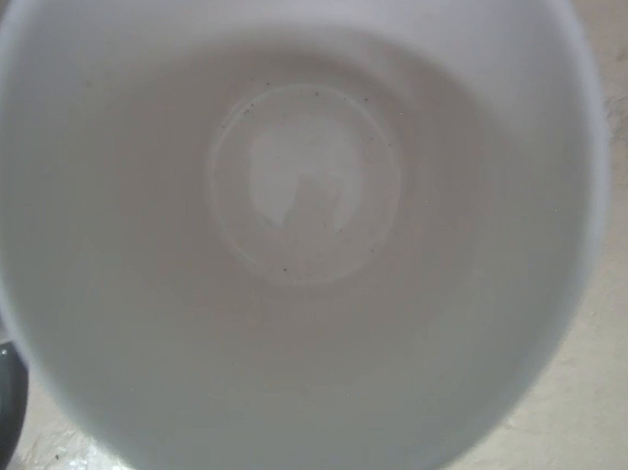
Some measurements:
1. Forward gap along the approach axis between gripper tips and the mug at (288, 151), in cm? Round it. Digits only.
6
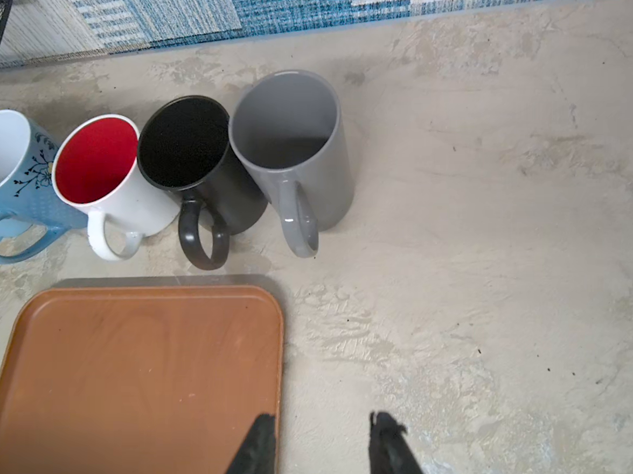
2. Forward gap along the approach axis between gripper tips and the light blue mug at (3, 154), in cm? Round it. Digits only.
28
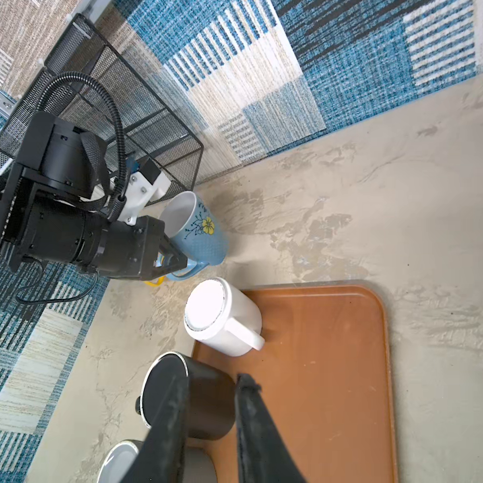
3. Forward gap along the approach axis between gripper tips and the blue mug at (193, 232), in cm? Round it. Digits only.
28
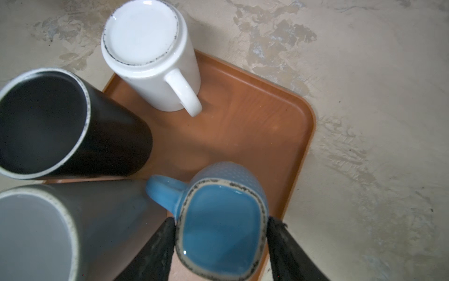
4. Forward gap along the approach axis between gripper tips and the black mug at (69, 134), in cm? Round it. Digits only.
4
